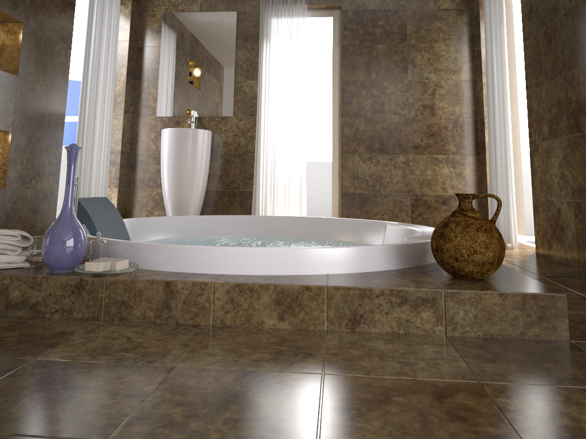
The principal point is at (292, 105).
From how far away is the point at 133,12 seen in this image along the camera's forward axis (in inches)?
195

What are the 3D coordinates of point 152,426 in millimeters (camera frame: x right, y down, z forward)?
(-238, 544, 837)

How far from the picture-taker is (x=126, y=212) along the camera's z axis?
476cm

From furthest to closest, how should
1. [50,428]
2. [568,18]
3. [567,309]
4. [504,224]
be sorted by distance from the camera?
[504,224]
[568,18]
[567,309]
[50,428]

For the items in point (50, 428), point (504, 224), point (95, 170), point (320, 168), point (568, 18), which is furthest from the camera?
point (320, 168)

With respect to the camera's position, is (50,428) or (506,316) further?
(506,316)

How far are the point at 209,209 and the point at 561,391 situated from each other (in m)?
3.94

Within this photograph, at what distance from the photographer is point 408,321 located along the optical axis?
1401 mm

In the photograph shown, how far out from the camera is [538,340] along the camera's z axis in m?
1.35

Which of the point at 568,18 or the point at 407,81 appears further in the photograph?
the point at 407,81

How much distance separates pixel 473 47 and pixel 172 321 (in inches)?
160

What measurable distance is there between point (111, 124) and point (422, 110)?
9.33 ft

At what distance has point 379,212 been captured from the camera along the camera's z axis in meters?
4.56

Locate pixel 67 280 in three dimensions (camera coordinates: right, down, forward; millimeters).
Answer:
(-685, 531, 1504)

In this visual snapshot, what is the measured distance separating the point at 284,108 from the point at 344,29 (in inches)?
38.5

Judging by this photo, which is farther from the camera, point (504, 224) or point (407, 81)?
point (407, 81)

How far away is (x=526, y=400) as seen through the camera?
97 centimetres

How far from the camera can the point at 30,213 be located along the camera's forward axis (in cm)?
329

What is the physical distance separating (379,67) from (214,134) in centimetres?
173

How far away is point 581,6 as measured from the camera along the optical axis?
2.67 meters

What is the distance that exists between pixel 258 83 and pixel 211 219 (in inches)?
74.2

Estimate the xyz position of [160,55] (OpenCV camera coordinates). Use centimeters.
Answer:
(-134, -51, 499)

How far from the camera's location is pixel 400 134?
466 cm
